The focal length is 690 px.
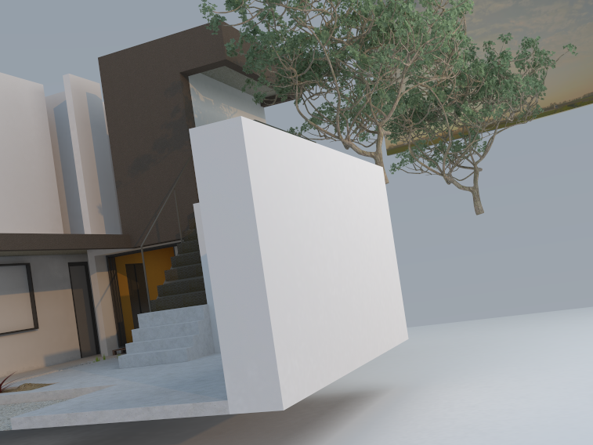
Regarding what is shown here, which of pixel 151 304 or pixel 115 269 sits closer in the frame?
pixel 151 304

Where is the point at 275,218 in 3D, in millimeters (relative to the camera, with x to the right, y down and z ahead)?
(-178, -35, 5856)

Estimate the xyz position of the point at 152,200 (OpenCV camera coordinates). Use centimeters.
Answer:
(-273, -40, 1320)

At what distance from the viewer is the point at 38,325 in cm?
1346

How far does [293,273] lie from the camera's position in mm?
6015

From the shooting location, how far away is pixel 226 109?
14.6 m

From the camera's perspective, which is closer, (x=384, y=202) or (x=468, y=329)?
(x=384, y=202)

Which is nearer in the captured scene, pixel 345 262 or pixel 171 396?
pixel 171 396

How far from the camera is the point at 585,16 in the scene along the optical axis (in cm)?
2025

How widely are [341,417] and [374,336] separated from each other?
102 centimetres

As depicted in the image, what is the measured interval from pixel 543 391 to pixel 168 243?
809cm

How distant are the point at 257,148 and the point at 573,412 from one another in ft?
12.9

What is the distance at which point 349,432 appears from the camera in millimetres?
7073

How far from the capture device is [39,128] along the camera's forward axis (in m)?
14.5

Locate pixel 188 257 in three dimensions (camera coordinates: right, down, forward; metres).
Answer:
(-1.79, 0.58, 11.47)

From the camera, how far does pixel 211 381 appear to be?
274 inches

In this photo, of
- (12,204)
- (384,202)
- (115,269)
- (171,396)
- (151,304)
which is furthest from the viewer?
(115,269)

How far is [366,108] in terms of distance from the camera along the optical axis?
42.6ft

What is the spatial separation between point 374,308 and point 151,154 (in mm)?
6736

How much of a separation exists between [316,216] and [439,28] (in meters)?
5.46

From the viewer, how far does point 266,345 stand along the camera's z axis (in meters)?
5.45

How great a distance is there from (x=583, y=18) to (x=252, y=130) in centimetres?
1772

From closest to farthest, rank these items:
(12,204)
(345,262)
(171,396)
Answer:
(171,396), (345,262), (12,204)
